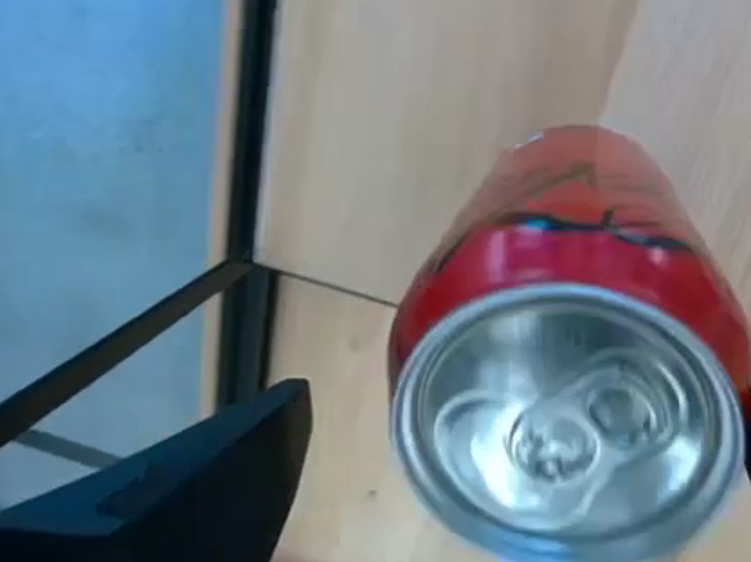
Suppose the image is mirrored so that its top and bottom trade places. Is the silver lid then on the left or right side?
Right.
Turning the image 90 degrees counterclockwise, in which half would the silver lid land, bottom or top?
Top.
